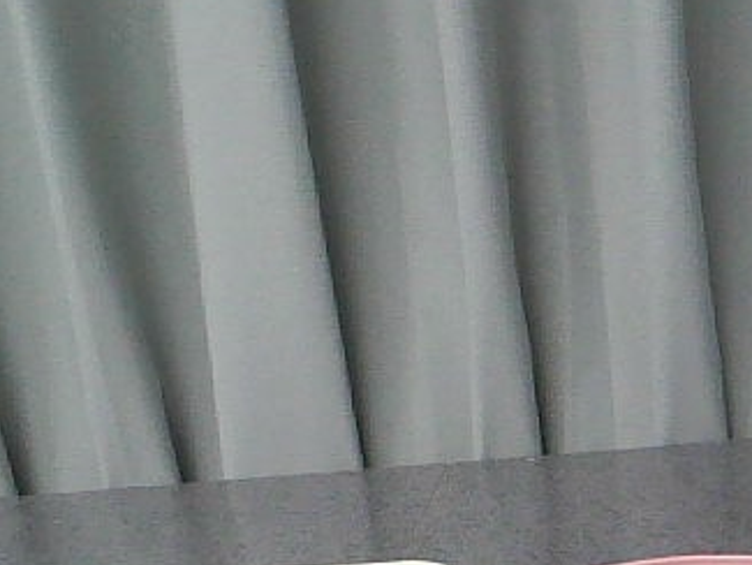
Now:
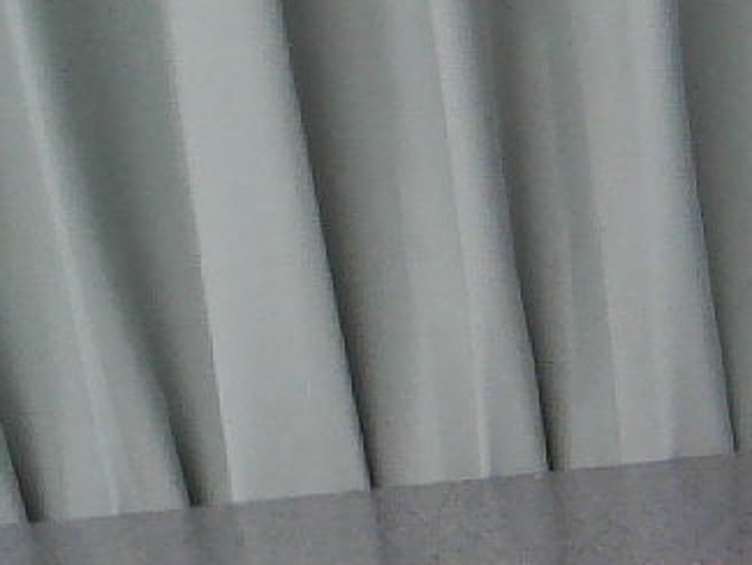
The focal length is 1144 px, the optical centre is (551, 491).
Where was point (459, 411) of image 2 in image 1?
[454, 394]
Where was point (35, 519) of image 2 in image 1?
[25, 493]
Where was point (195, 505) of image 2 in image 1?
[186, 482]
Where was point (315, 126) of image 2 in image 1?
[315, 104]
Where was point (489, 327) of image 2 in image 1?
[486, 311]
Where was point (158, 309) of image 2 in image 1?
[153, 285]
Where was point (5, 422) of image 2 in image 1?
out of view
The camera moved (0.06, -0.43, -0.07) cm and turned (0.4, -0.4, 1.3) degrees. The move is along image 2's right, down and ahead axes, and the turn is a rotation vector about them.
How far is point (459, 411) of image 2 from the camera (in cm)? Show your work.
Same point in image 1: (454, 394)
Lens distortion: small
With the camera's turn undone = (454, 394) rotated by (-0.4, 0.4, -1.3) degrees = (460, 404)
Parallax in y = 404 − 411 = -7 px, too small to triangulate
Depth ≈ 80.7 cm
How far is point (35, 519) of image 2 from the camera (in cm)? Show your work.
Same point in image 1: (25, 493)
Lens distortion: small
With the camera's turn undone = (25, 493) rotated by (-0.4, 0.4, -1.3) degrees = (35, 513)
Parallax in y = 513 − 519 = -6 px, too small to triangulate
Depth ≈ 84.5 cm
